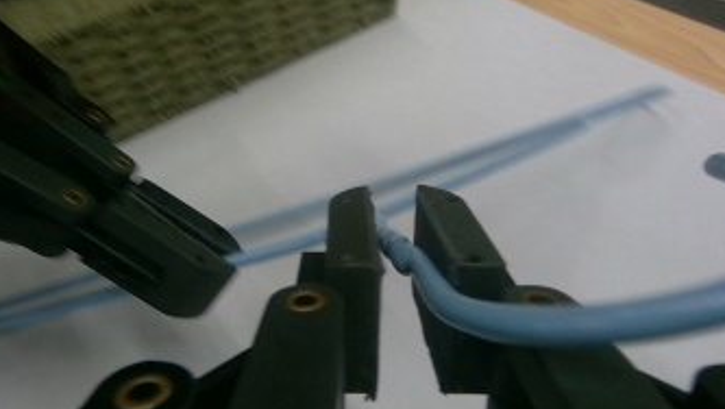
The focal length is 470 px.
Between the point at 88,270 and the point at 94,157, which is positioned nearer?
the point at 94,157

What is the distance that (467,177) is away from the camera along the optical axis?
0.809ft

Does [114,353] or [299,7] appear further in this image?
[299,7]

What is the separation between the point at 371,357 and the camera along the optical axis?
0.078m

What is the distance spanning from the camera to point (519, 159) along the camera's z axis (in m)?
0.252

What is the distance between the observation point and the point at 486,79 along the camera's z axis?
0.298 metres

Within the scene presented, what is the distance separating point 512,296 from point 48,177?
12.1cm

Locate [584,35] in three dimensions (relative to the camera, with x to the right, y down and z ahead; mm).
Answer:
(149, -114, 321)

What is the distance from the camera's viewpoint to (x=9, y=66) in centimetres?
13.9

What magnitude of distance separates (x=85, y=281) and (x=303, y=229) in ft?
0.346

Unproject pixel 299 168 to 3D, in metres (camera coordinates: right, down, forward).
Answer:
(-0.035, -0.020, 0.258)

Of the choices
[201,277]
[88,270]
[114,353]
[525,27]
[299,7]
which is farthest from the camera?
[525,27]

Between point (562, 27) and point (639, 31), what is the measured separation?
0.071 m

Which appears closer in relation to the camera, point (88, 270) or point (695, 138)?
point (88, 270)

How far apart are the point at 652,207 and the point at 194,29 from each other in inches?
10.23

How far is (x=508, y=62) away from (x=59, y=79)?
25.4 cm

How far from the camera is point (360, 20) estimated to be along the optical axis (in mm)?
335

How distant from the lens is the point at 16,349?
0.651 ft

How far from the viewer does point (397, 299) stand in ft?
0.668

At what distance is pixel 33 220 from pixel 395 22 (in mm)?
283

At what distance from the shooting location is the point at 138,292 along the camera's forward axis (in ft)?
0.443

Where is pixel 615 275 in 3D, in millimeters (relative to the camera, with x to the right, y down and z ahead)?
(108, 30, 205)

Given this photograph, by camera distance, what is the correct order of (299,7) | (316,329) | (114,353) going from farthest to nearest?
(299,7) > (114,353) > (316,329)
